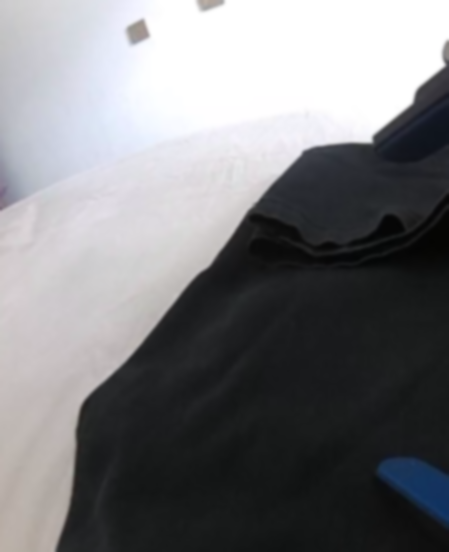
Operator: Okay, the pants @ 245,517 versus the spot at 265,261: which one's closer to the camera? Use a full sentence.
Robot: For the pants @ 245,517 versus the spot at 265,261, closer to the camera is the pants @ 245,517.
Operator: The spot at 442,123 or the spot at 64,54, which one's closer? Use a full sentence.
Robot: Of the two, the spot at 64,54 and the spot at 442,123, the one nearest the camera is the spot at 442,123.
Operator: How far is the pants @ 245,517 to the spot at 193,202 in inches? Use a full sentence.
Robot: The direct distance between the pants @ 245,517 and the spot at 193,202 works out to 12.0 in.
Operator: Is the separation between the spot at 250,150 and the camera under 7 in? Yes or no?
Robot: no
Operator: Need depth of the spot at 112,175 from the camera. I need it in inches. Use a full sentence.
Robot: The distance between the lens and the spot at 112,175 is 23.6 in.
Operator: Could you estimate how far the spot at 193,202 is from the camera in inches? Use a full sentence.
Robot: The distance from the camera to the spot at 193,202 is 14.3 in.
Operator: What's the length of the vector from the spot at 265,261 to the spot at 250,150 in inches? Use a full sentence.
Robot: A string stretched from the spot at 265,261 to the spot at 250,150 would measure 10.4 in.
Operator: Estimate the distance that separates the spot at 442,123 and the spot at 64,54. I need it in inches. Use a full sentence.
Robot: The spot at 64,54 lies at a distance from the spot at 442,123 of about 72.8 in.
